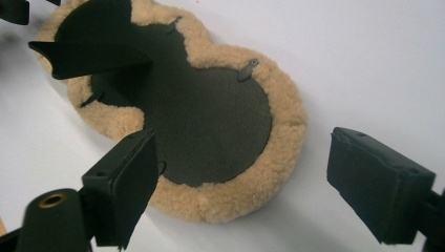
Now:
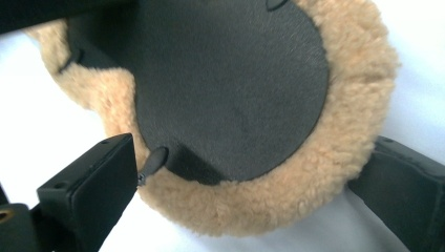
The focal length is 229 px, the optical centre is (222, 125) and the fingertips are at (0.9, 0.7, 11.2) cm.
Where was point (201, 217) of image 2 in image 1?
[187, 207]
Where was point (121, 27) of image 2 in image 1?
[135, 79]
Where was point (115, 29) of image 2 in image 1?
[131, 80]
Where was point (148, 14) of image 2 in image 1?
[158, 73]
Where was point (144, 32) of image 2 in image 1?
[154, 85]
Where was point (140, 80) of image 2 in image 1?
[148, 116]
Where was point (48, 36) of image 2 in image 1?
[77, 79]
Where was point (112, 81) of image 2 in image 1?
[128, 115]
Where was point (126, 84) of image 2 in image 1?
[138, 118]
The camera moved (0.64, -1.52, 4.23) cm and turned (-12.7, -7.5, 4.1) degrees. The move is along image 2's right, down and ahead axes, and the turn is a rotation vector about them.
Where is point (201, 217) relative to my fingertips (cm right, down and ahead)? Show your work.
In image 1: (187, 207)
Lens distortion: small
With the camera's turn undone = (187, 207) rotated by (12.7, 7.5, -4.1) degrees = (222, 154)
Shift in y = 154 - 217 = -63 px
Pixels from centre = 154 - 125 = 29 px
Depth = (focal length · move down - pixels from centre · move ahead) / shift = (229 · (-1.52) - 29 · 4.23) / (-63) = (-348.08 - 122.67) / (-63) = -470.75 / (-63) = 7.5 cm
Right of the camera = (x - centre x) · depth / focal length = (201 - 222) · 7.5 / 229 = -0.7 cm
Down from the camera = (y - centre y) · depth / focal length = (217 - 125) · 7.5 / 229 = 3.0 cm
From the fingertips = (right, down, depth) - fingertips = (-0.7, 3.0, 7.5) - (0.9, 0.7, 11.2) = (-1.6, 2.3, -3.7) cm
Would the fingertips close on that exact spot? maybe
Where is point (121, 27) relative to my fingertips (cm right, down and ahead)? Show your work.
In image 1: (135, 79)
Lens distortion: small
With the camera's turn undone = (135, 79) rotated by (12.7, 7.5, -4.1) degrees = (158, 32)
Shift in x = 158 - 121 = 37 px
Pixels from centre = 158 - 222 = -64 px
Depth = (focal length · move right - pixels from centre · move ahead) / shift = (229 · 0.64 - (-64) · 4.23) / 37 = (146.56 - (-270.72)) / 37 = 417.28 / 37 = 11.3 cm
Right of the camera = (x - centre x) · depth / focal length = (121 - 222) · 11.3 / 229 = -5.0 cm
Down from the camera = (y - centre y) · depth / focal length = (27 - 125) · 11.3 / 229 = -4.8 cm
From the fingertips = (right, down, depth) - fingertips = (-5.0, -4.8, 11.3) - (0.9, 0.7, 11.2) = (-5.9, -5.5, 0.1) cm
Would the fingertips close on that exact spot? no
